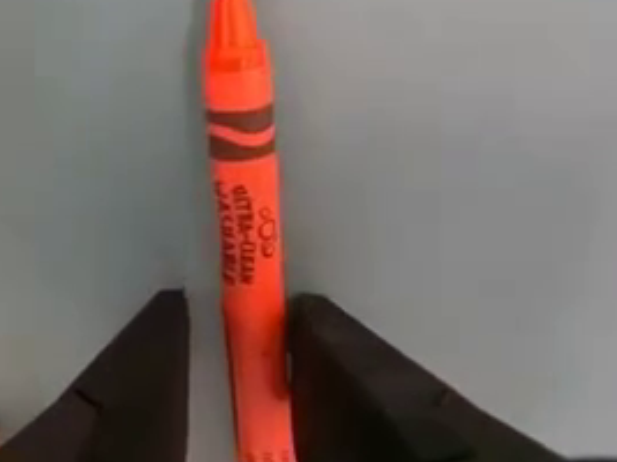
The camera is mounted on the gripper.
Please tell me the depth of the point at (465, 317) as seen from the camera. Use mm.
114mm or so.

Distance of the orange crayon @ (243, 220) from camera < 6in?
yep

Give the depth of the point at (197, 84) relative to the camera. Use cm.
Looks like 9.1cm.

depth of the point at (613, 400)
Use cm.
12.6cm or so.

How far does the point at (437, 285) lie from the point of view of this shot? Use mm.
Around 110mm.

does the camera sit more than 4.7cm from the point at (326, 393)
yep

